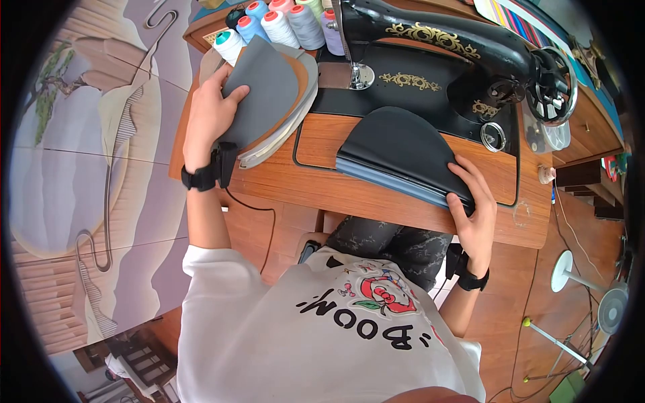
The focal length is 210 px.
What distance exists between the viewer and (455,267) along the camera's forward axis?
11.74 inches

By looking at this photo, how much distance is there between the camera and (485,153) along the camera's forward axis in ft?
0.909

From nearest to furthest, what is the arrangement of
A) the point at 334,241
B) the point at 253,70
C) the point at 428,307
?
the point at 253,70 < the point at 428,307 < the point at 334,241

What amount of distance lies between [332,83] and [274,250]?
1.008 meters

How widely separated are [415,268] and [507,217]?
28.2 cm

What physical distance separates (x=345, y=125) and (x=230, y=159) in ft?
0.644

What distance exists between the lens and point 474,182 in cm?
24.0

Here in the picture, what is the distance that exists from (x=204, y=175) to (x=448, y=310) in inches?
18.20

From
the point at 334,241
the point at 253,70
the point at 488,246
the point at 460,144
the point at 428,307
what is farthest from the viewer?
the point at 334,241

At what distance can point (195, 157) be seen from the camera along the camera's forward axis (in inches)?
8.59

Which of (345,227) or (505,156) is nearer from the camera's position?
(505,156)

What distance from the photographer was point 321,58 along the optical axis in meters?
0.348

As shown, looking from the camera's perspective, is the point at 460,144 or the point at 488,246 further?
the point at 460,144

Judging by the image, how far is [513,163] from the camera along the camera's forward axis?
261mm

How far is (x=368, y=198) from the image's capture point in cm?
32.5

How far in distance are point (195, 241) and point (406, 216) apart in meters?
0.338

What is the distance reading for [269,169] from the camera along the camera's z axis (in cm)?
35.9

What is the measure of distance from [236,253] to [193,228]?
8.3 cm

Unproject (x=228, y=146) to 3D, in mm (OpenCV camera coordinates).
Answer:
(-141, -83, 270)

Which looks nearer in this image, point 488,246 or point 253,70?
point 488,246

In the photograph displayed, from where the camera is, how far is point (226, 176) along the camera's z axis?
0.956ft

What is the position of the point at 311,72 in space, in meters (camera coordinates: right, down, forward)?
(-0.025, -0.229, 0.308)

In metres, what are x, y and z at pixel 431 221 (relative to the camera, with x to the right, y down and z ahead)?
(0.171, 0.029, 0.302)
